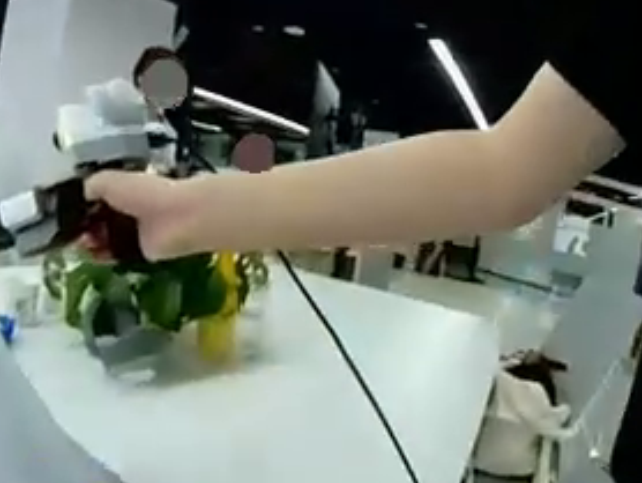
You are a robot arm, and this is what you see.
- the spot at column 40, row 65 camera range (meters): 2.986
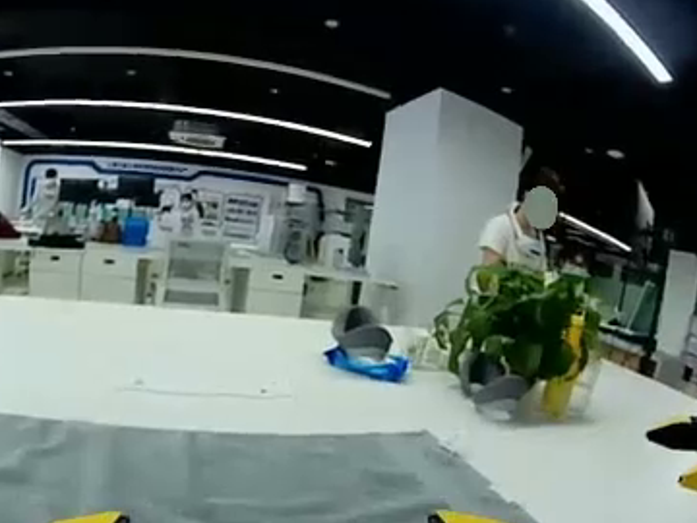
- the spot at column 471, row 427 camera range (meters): 0.620
